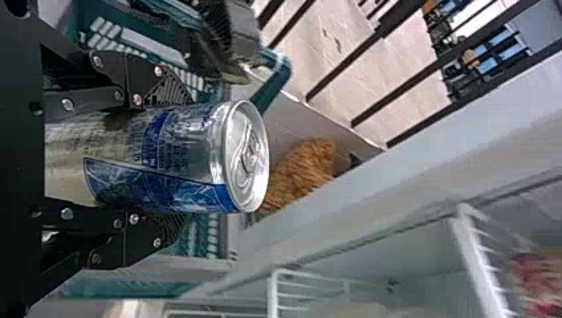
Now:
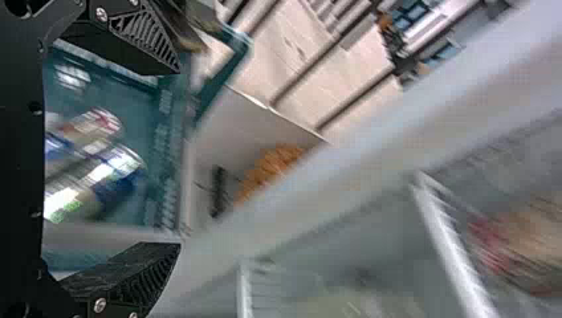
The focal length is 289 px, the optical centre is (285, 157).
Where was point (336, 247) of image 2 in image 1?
[366, 259]
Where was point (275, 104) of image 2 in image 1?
[310, 98]
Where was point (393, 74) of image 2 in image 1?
[437, 67]
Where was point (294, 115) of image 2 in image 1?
[329, 111]
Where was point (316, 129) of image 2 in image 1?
[351, 124]
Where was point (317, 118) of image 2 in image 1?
[353, 113]
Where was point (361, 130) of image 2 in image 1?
[399, 158]
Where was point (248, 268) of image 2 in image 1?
[277, 274]
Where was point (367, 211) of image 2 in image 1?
[401, 232]
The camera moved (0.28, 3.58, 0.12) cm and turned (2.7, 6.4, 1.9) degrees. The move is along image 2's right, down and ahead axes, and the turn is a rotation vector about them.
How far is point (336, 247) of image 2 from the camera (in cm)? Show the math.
Same point in image 1: (366, 259)
Lens distortion: small
Corrected for the turn = (366, 259) rotated by (-2.7, -6.4, -1.9) degrees = (337, 270)
Shift in y = 270 − 247 = 23 px
Pixels from centre = 270 − 157 = 113 px
Depth = (focal length × move down − pixels from centre × move ahead) / shift = (289 × 3.58 − 113 × 0.12) / 23 = (1034.62 − 13.56) / 23 = 1021.06 / 23 = 44.4 cm
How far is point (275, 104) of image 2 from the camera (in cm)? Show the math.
Same point in image 1: (310, 98)
Lens distortion: small
Corrected for the turn = (310, 98) rotated by (-2.7, -6.4, -1.9) degrees = (276, 112)
Shift in y = 112 − 104 = 8 px, too small to triangulate
Estimated depth ≈ 122.1 cm
